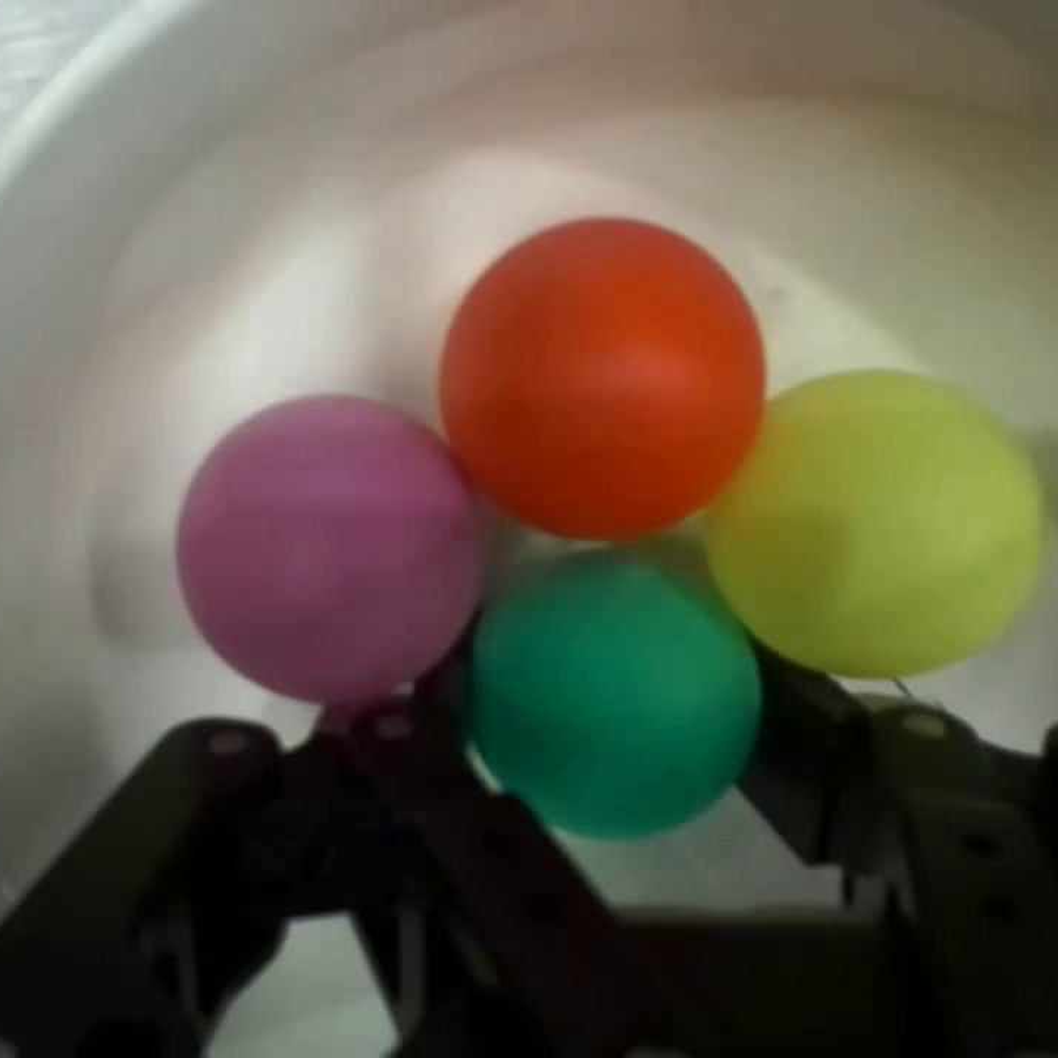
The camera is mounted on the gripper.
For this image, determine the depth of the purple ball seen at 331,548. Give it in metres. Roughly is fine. Depth: 0.13 m.
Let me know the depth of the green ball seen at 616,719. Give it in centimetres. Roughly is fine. The depth is 14 cm.
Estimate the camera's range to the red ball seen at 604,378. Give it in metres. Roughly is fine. Around 0.12 m.
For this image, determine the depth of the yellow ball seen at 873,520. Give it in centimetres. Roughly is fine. The depth is 13 cm.
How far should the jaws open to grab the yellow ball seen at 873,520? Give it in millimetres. About 36 mm, judging by the image.
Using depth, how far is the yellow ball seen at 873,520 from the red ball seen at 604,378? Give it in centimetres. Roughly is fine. Somewhere around 4 cm.
